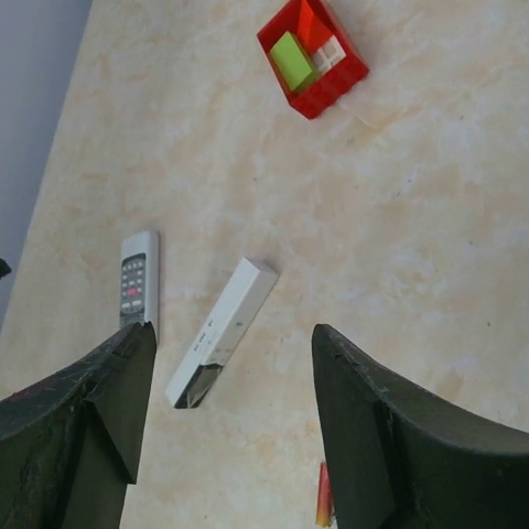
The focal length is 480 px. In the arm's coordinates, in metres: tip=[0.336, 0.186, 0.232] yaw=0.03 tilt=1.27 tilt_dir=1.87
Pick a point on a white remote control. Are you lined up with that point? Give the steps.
White remote control: pixel (142, 245)
Where the gripper would land if it went straight down: (453, 375)
Error right in the picture ≈ -0.306 m
Error up in the picture ≈ 0.154 m
Picture right, in the arm's axes = (cos(yaw), sin(yaw)) = (cos(0.03), sin(0.03)) = (1.000, 0.030)
Picture up, in the arm's axes = (-sin(yaw), cos(yaw)) = (-0.030, 1.000)
Move = error right × picture right + error up × picture up = -0.306 × (1.000, 0.030) + 0.154 × (-0.030, 1.000) = (-0.311, 0.145) m
Target = tip + move = (0.336, 0.186) + (-0.311, 0.145) = (0.025, 0.331) m
Length of the move = √((-0.311)² + 0.145²) = 0.343 m
Lined up (within 0.02 m)? 0.343 ≥ 0.02, so no
